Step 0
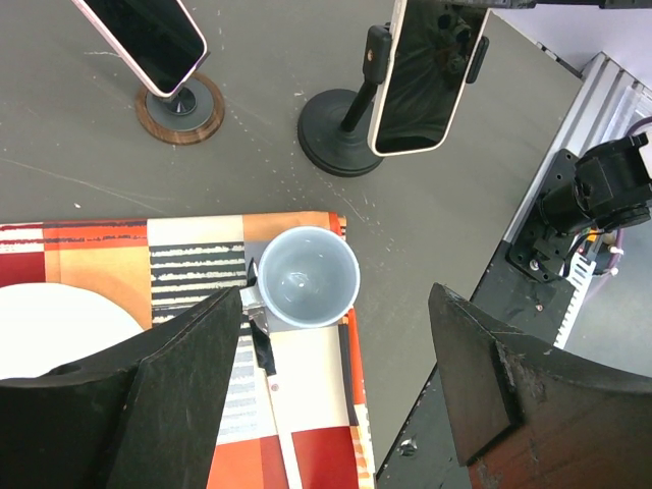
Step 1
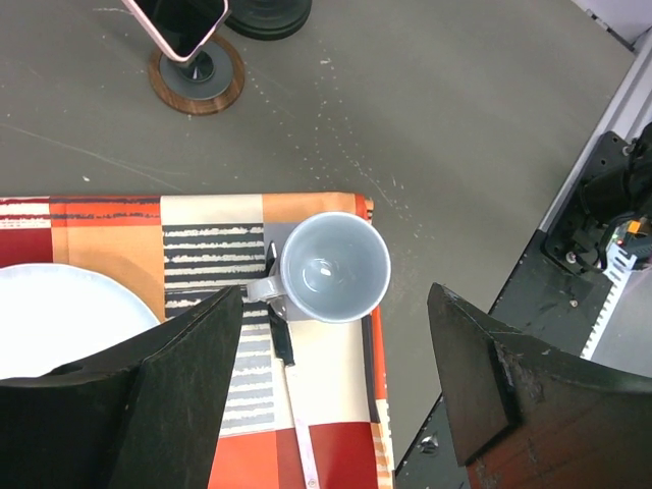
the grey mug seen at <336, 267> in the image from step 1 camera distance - 0.37 m
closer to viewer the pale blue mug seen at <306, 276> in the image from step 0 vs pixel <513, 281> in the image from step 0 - the pale blue mug seen at <306, 276> in the image from step 0
